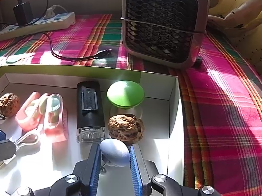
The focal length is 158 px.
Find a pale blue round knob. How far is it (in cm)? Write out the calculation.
Pixel: (115, 151)
Opposite edges: (101, 152), (128, 152)
Size in pixels = 128 − 101 = 27 px
Physical size ≈ 2.0 cm
Depth = focal length × physical size ÷ size in pixels = 158 × 2.0 ÷ 27 = 11.7 cm
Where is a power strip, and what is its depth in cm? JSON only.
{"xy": [37, 25], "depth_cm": 34.0}
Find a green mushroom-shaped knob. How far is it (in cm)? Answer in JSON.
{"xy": [125, 93], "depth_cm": 14.0}
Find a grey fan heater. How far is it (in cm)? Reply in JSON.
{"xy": [163, 19], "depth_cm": 16.5}
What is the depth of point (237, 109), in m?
0.16
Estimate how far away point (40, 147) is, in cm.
14.1
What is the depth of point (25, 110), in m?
0.15
